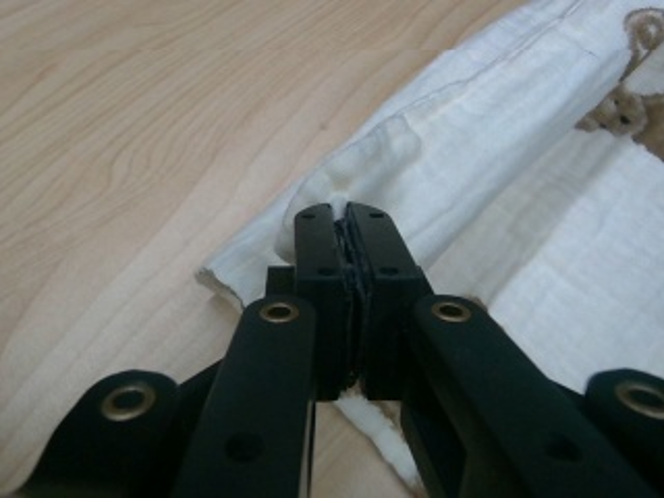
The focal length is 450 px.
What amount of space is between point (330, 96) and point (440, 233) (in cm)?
9.4

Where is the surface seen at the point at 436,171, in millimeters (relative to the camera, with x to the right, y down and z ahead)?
(35, -26, 155)

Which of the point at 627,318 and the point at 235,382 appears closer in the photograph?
the point at 235,382

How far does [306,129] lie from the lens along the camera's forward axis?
202mm

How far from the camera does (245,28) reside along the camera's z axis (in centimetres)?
22.9

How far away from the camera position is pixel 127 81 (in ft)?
0.689

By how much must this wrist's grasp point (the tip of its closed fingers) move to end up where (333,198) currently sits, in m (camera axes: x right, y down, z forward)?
(-0.003, -0.018, 0.033)

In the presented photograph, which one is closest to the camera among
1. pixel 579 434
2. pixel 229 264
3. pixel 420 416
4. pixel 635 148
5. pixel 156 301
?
pixel 579 434

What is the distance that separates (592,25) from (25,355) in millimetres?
244

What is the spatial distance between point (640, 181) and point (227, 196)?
175 mm

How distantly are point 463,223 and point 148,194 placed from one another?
0.413 feet

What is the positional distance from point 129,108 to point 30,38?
0.250ft

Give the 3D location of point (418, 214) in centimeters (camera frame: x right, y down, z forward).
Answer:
(2.8, -1.1, 15.0)

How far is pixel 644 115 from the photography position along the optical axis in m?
0.214

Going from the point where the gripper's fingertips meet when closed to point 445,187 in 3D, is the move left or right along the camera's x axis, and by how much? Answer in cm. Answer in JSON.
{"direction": "right", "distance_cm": 3.4}

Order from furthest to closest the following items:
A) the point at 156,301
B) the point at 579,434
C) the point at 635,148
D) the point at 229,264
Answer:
the point at 635,148, the point at 156,301, the point at 229,264, the point at 579,434

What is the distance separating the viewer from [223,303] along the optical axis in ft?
0.540

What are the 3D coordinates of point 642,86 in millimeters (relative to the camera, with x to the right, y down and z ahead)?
(148, -78, 223)

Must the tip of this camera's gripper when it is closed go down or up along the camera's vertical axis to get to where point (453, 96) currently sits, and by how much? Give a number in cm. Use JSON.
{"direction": "up", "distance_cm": 5.8}

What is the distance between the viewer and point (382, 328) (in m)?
0.086

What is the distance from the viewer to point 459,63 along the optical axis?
19.2 cm

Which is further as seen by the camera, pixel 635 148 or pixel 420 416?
pixel 635 148

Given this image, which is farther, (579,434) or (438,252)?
(438,252)

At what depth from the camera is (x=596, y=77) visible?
17.5 centimetres

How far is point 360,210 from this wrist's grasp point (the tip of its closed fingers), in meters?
0.016

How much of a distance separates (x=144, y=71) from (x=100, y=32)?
0.128ft

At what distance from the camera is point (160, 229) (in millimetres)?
177
